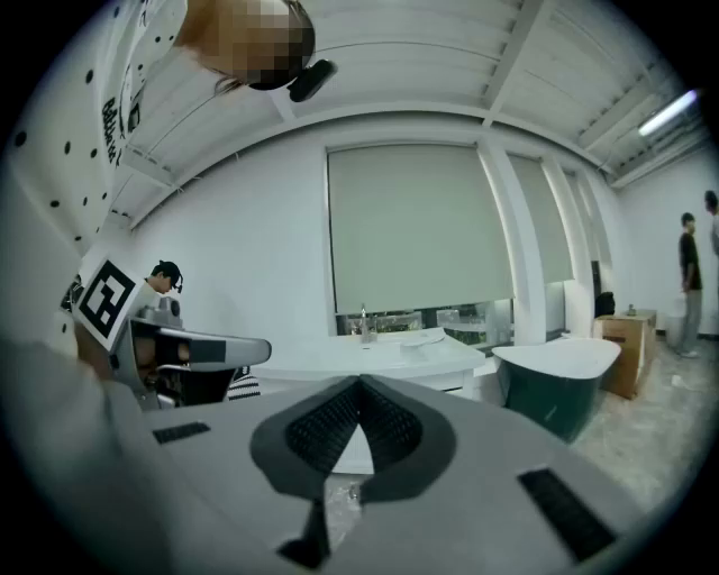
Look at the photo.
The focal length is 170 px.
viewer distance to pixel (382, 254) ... 1.28 meters.
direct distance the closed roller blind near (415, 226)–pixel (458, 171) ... 0.76 meters.
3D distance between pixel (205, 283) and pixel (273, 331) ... 0.88 meters.
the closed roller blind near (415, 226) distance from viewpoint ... 1.26 meters.
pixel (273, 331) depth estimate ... 1.15 meters.
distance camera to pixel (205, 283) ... 1.23 meters.
